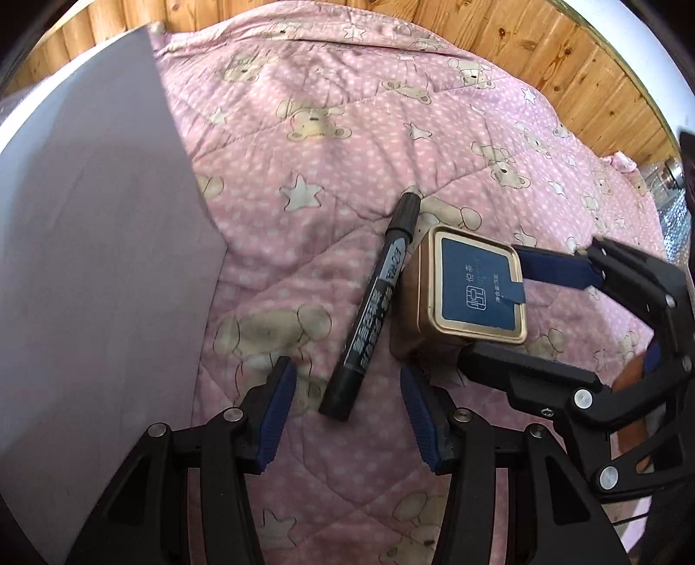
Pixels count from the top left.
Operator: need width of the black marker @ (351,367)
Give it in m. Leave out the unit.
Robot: 0.012
